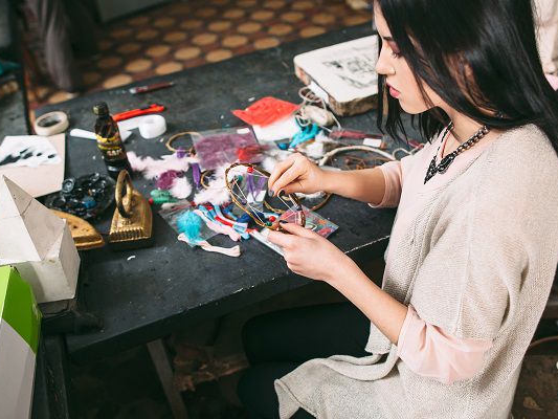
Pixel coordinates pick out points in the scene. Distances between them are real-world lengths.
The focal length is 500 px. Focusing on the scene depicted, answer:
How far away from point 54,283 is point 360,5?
13.4 ft

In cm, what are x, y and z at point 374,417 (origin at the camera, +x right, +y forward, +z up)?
(23, 119, -50)

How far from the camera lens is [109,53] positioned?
4265mm

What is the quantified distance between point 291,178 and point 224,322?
1032 mm

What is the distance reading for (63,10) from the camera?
11.5ft

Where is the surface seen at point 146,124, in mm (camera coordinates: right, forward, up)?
(-473, 1753, 303)

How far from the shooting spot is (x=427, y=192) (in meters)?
1.09

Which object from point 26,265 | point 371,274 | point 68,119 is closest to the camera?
point 26,265

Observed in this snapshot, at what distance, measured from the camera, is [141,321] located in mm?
1176

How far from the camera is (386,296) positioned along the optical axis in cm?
106

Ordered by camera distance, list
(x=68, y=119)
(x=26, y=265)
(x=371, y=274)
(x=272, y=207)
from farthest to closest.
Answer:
1. (x=371, y=274)
2. (x=68, y=119)
3. (x=272, y=207)
4. (x=26, y=265)

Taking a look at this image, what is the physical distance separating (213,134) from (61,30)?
240 centimetres

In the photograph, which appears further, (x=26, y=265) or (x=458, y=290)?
(x=26, y=265)

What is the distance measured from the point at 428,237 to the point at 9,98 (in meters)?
2.02

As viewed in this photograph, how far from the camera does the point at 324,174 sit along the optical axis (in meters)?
1.39

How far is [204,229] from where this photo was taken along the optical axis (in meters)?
1.38

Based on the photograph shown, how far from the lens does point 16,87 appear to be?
230cm

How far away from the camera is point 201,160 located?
5.33ft

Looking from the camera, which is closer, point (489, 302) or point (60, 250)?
point (489, 302)

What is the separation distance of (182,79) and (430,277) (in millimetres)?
1463

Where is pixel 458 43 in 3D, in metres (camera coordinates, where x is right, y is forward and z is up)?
(0.31, 0.87, 0.29)

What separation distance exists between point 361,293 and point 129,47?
3928mm

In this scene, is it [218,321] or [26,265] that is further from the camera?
[218,321]
